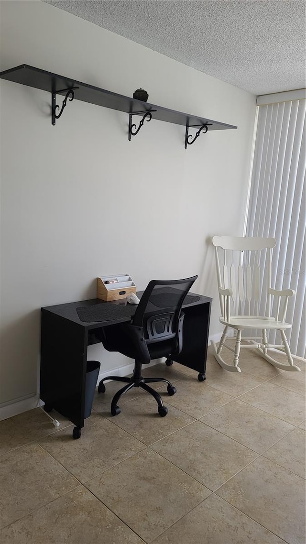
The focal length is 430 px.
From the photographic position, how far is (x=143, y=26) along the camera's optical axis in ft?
8.67

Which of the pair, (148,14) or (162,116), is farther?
(162,116)

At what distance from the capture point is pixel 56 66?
2.50 metres

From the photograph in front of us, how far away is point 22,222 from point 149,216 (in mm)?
1106

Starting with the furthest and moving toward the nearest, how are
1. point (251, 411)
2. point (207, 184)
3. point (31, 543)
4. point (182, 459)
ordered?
point (207, 184) > point (251, 411) > point (182, 459) > point (31, 543)

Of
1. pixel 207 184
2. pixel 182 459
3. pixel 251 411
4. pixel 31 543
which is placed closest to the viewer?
pixel 31 543

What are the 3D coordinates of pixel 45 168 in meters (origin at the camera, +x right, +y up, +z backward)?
(-0.64, 0.62, -2.55)

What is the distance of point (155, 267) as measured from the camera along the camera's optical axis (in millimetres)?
3451

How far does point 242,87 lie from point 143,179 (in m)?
1.44

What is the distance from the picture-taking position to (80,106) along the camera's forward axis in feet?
8.74

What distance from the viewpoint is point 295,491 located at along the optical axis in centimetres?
215

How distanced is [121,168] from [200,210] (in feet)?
3.25

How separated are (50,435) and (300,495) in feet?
4.52

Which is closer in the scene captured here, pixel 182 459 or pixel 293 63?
pixel 182 459

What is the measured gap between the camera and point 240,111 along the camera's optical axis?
393cm

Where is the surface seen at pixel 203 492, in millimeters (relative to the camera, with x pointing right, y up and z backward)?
(249, -1078, -2090)

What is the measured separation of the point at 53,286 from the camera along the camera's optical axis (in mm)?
2736

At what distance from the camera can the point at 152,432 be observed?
2586 millimetres

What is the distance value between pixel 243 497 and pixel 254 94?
3.43m

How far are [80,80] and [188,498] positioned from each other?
243 centimetres

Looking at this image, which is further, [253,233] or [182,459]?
[253,233]

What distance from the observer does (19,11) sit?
2.28 metres

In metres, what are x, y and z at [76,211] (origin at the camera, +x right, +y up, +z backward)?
(-0.49, 0.39, -2.77)
